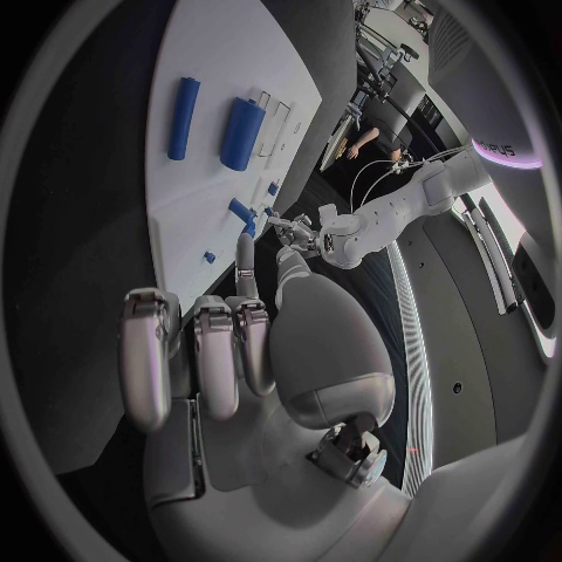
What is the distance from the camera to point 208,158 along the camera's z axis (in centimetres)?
13.9

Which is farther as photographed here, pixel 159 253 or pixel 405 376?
pixel 405 376

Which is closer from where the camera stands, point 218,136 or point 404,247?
point 218,136

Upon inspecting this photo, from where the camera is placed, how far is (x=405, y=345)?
1534 mm

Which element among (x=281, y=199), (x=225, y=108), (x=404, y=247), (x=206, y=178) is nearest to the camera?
(x=225, y=108)

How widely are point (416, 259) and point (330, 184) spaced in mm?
1795

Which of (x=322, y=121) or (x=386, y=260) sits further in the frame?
(x=386, y=260)

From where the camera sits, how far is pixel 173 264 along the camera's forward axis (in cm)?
15.7

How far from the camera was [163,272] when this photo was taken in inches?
5.76

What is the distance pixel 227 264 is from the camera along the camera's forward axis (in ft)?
1.243

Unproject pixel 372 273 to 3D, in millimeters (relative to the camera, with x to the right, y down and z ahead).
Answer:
(1265, -60, 1860)

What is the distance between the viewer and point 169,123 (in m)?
0.079

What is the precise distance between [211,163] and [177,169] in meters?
0.044

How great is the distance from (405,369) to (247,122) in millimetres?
2207

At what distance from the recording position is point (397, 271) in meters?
2.270

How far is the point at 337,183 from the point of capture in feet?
8.113

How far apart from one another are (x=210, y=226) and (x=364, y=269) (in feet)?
6.489

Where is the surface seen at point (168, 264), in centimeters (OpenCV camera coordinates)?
(-11.8, -1.3, 14.7)

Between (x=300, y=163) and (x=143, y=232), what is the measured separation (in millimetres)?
508

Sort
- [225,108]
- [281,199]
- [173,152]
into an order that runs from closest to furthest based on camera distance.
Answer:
[173,152] → [225,108] → [281,199]

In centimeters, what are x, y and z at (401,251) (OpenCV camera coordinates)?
(237.6, -42.9, 245.8)

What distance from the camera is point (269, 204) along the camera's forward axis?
416mm

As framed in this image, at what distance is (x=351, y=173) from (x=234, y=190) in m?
2.939
